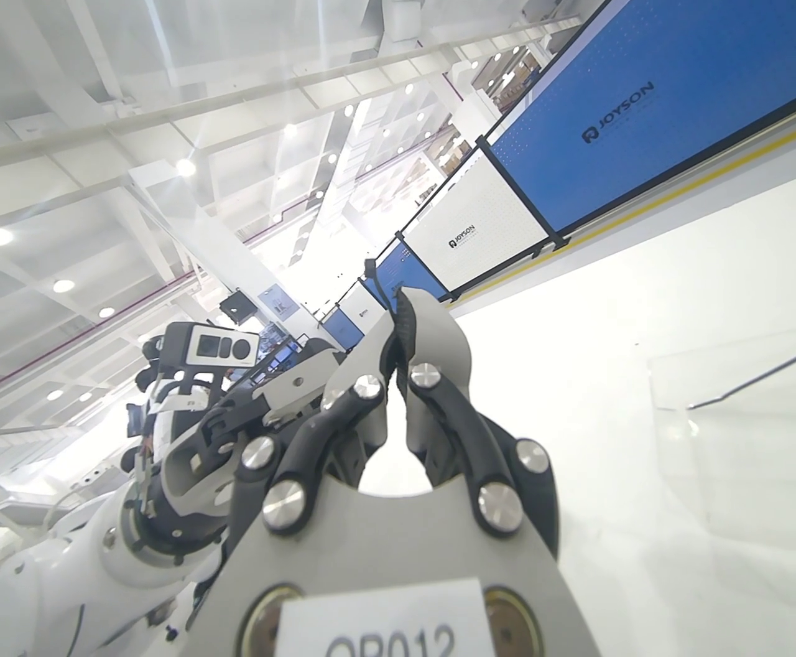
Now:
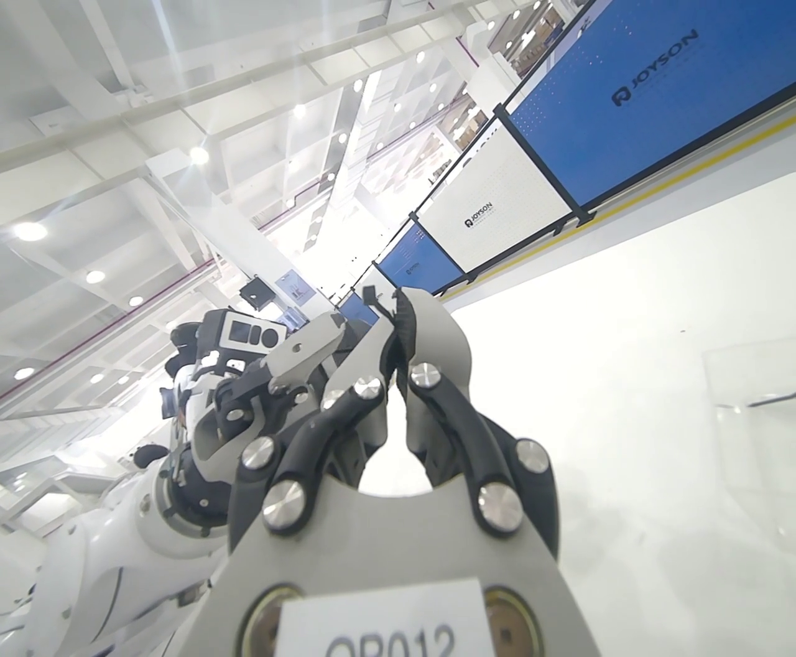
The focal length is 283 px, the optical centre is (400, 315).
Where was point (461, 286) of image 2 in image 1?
[446, 304]
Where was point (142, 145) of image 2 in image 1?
[126, 155]
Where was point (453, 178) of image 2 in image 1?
[438, 201]
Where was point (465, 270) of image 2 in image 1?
[449, 289]
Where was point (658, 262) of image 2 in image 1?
[618, 282]
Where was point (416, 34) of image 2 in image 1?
[405, 68]
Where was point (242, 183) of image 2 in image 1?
[228, 197]
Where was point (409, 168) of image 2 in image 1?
[396, 190]
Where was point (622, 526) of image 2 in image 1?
[582, 524]
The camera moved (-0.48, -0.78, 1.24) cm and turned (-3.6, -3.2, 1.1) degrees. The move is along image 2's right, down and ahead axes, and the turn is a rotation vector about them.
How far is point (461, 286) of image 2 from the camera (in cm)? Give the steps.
In image 1: (446, 304)
Lens distortion: small
With the camera's turn undone = (446, 304) rotated by (3.6, 3.2, -1.1) degrees = (462, 285)
Disparity in x = 462 - 461 = 1 px, too small to triangulate
Depth ≈ 332.4 cm
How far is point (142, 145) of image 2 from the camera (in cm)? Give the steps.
In image 1: (126, 155)
Lens distortion: too large to triangulate
Depth ≈ 433.3 cm
